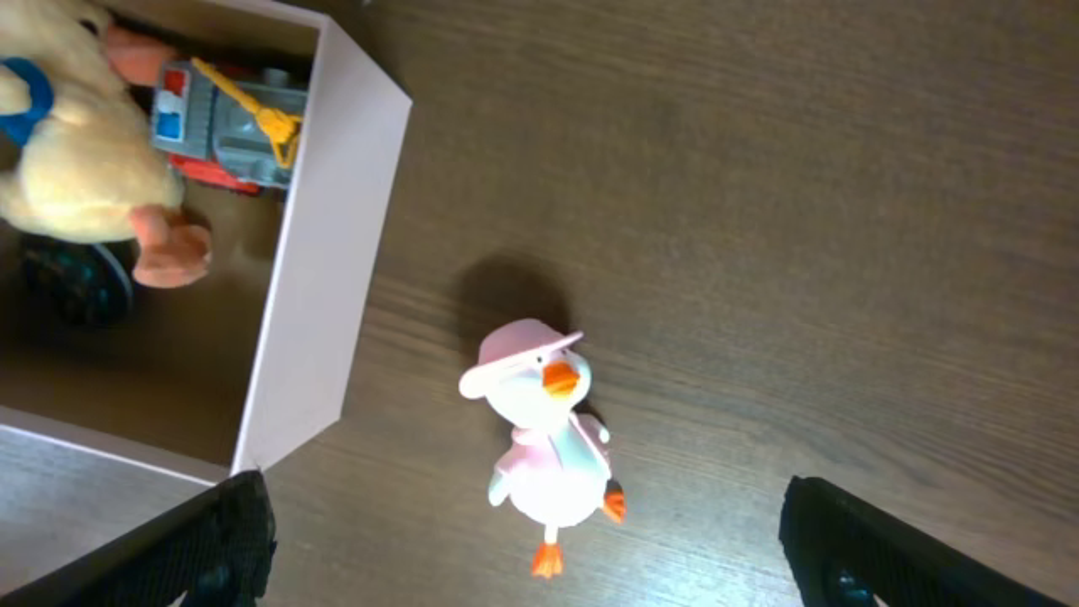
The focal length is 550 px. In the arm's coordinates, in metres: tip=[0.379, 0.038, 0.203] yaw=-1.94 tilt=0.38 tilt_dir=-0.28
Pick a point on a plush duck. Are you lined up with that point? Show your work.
Plush duck: pixel (530, 376)
Spot straight below the gripper: (549, 359)
Error right in the picture ~ -0.009 m
Error up in the picture ~ -0.008 m
Picture right, in the arm's axes = (cos(yaw), sin(yaw)) = (cos(-1.94), sin(-1.94)) = (-0.361, -0.933)
Picture up, in the arm's axes = (-sin(yaw), cos(yaw)) = (0.933, -0.361)
Move = error right * picture right + error up * picture up = -0.009 * (-0.361, -0.933) + (-0.008) * (0.933, -0.361) = (-0.004, 0.011) m
Goal = tip + move = (0.379, 0.038) + (-0.004, 0.011) = (0.375, 0.049) m
Distance to move = sqrt((-0.004)**2 + 0.011**2) = 0.012 m
Lined up (within 0.02 m)? 0.012 < 0.02, so yes
